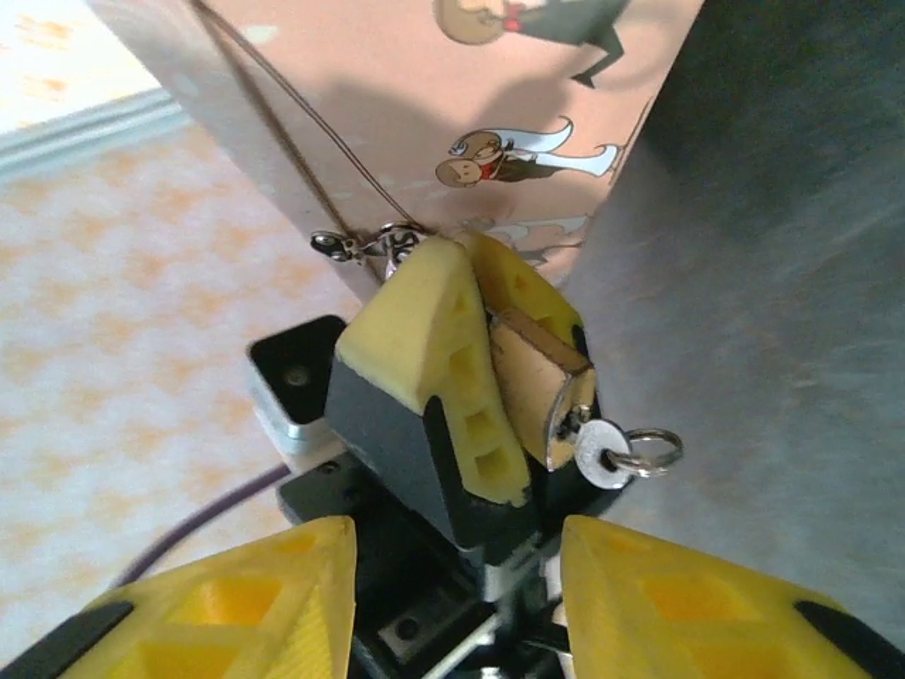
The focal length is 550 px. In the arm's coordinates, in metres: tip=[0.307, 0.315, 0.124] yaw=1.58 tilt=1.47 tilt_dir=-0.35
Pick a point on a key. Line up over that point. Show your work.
Key: at (600, 447)
Where the gripper would land: right of the picture
Gap right in the picture ≈ -0.001 m
Gap up in the picture ≈ -0.024 m
Picture right, in the arm's axes = (cos(yaw), sin(yaw)) = (cos(1.58), sin(1.58)) = (-0.009, 1.000)
Picture up, in the arm's axes = (-sin(yaw), cos(yaw)) = (-1.000, -0.009)
Move = gap right · picture right + gap up · picture up = -0.001 · (-0.009, 1.000) + (-0.024) · (-1.000, -0.009) = (0.024, -0.001) m
Goal = tip + move = (0.307, 0.315) + (0.024, -0.001) = (0.331, 0.314) m
Distance to move = √(0.024² + (-0.001)²) = 0.024 m
Lined up before moving (within 0.02 m)? 0.024 ≥ 0.02, so no
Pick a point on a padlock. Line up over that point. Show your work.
Padlock: at (528, 384)
Where the gripper would land: right of the picture
Gap right in the picture ≈ -0.017 m
Gap up in the picture ≈ -0.030 m
Picture right, in the arm's axes = (cos(yaw), sin(yaw)) = (cos(1.58), sin(1.58)) = (-0.009, 1.000)
Picture up, in the arm's axes = (-sin(yaw), cos(yaw)) = (-1.000, -0.009)
Move = gap right · picture right + gap up · picture up = -0.017 · (-0.009, 1.000) + (-0.030) · (-1.000, -0.009) = (0.030, -0.017) m
Goal = tip + move = (0.307, 0.315) + (0.030, -0.017) = (0.337, 0.298) m
Distance to move = √(0.030² + (-0.017)²) = 0.034 m
Lined up before moving (within 0.02 m)? 0.034 ≥ 0.02, so no
